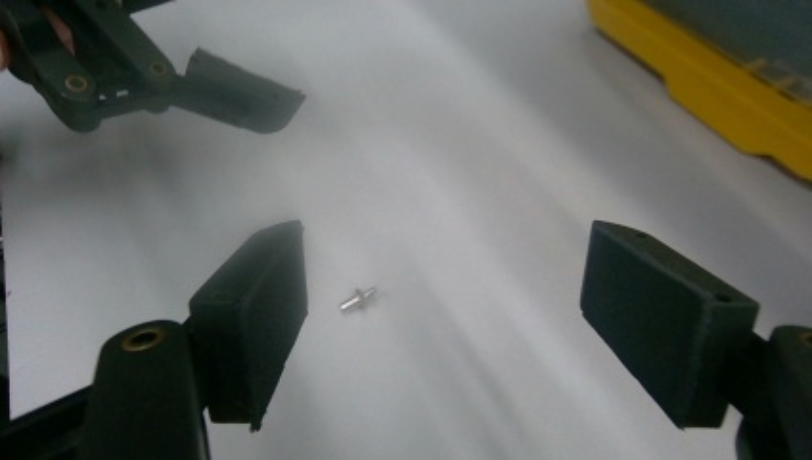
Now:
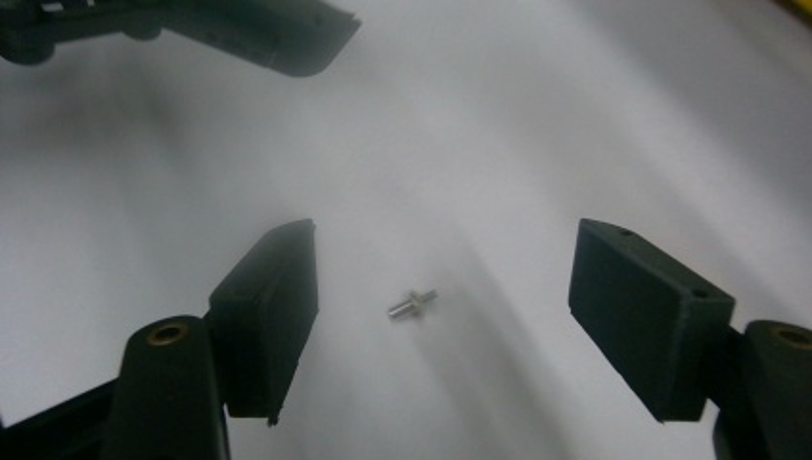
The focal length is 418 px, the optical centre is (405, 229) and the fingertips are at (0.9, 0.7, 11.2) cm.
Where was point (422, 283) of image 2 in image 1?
[366, 281]
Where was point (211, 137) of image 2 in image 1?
[201, 177]
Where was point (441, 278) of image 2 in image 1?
[383, 277]
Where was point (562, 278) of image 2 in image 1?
[488, 277]
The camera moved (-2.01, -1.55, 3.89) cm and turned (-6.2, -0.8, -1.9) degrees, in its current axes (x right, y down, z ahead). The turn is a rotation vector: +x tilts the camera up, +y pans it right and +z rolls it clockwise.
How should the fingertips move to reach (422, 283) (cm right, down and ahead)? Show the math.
Match in image 1: (366, 281)
Lens distortion: small
Corrected for the turn = (366, 281) rotated by (6.2, 0.8, 1.9) degrees = (371, 234)
Shift in x = 371 - 422 = -51 px
Pixels from centre = 371 - 405 = -34 px
Depth = (focal length * move right - pixels from centre * move ahead) / shift = (418 * (-2.01) - (-34) * 3.89) / (-51) = (-840.18 - (-132.26)) / (-51) = -707.92 / (-51) = 13.9 cm
Right of the camera = (x - centre x) * depth / focal length = (422 - 405) * 13.9 / 418 = 0.6 cm
Down from the camera = (y - centre y) * depth / focal length = (283 - 229) * 13.9 / 418 = 1.8 cm
From the fingertips = (right, down, depth) - fingertips = (0.6, 1.8, 13.9) - (0.9, 0.7, 11.2) = (-0.3, 1.1, 2.7) cm
Is that point where the fingertips would close? no
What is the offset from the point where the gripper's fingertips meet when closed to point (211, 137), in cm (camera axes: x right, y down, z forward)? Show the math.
Match in image 1: (201, 177)
Lens distortion: small
Corrected for the turn = (201, 177) rotated by (6.2, 0.8, 1.9) degrees = (207, 124)
Shift in y = 124 - 137 = -13 px
Pixels from centre = 124 - 229 = -105 px
Depth = (focal length * move down - pixels from centre * move ahead) / shift = (418 * (-1.55) - (-105) * 3.89) / (-13) = (-647.9 - (-408.45)) / (-13) = -239.45 / (-13) = 18.4 cm
Right of the camera = (x - centre x) * depth / focal length = (211 - 405) * 18.4 / 418 = -8.5 cm
Down from the camera = (y - centre y) * depth / focal length = (137 - 229) * 18.4 / 418 = -4.0 cm
From the fingertips = (right, down, depth) - fingertips = (-8.5, -4.0, 18.4) - (0.9, 0.7, 11.2) = (-9.4, -4.7, 7.2) cm
Is that point where the fingertips would close? no
